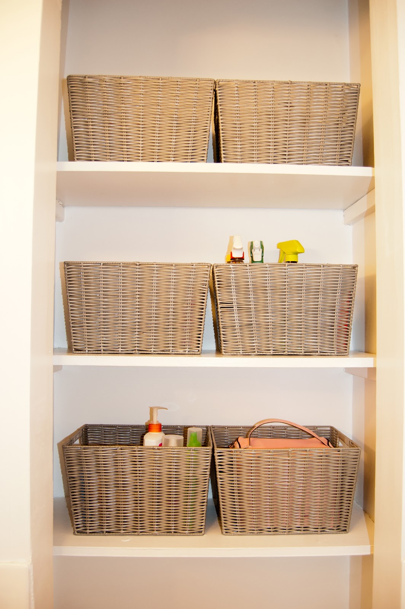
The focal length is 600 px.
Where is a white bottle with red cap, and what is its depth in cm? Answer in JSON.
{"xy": [154, 429], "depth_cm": 153.6}
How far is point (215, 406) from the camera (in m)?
1.721
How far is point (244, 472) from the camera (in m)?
1.444
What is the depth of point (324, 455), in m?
1.452
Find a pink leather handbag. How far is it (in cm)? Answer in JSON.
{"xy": [281, 441], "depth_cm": 155.3}
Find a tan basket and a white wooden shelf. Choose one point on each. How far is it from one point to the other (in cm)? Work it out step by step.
Tan basket: pixel (136, 307), depth: about 145.9 cm
White wooden shelf: pixel (212, 361), depth: about 142.6 cm
Gap in the image plane: about 22.3 cm
Depth gap = 145.9 - 142.6 = 3.3 cm
Straight-line distance = sqrt(gap in the image plane^2 + depth gap^2) = sqrt(22.3^2 + 3.3^2) = 22.5 cm
